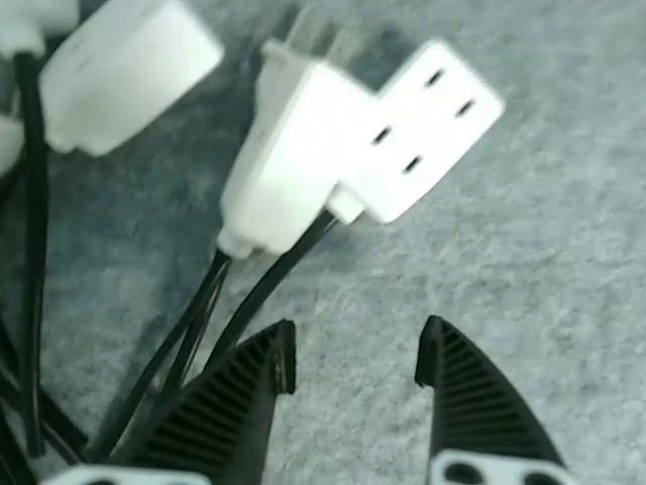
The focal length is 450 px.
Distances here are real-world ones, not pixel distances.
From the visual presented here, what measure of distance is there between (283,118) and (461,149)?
55 mm

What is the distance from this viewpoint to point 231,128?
15.2 cm

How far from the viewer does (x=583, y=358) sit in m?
0.16

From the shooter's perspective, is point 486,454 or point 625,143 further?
point 625,143

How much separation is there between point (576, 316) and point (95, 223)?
0.17 m

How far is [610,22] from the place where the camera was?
14.7 cm

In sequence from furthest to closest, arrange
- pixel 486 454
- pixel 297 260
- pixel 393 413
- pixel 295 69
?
1. pixel 393 413
2. pixel 297 260
3. pixel 295 69
4. pixel 486 454

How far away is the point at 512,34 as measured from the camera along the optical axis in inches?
5.81

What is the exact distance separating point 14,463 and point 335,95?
6.88 inches

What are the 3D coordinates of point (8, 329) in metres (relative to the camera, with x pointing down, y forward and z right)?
(0.031, 0.161, -0.116)

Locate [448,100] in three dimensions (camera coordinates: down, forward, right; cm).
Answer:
(-4.1, 13.1, 3.2)

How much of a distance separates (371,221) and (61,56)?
4.11 inches

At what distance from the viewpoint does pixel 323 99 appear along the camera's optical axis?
0.11 m

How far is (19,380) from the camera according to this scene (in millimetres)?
161

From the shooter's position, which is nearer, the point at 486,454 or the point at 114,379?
the point at 486,454

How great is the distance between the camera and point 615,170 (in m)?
0.15

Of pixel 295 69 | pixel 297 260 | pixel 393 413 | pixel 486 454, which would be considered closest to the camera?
pixel 486 454

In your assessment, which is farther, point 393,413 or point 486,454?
point 393,413

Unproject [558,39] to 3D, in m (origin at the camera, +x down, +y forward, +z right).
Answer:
(-0.066, 0.148, 0.072)

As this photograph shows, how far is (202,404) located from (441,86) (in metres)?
0.10

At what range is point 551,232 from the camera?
0.16m

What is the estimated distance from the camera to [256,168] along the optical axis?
115mm

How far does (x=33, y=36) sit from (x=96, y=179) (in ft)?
0.15
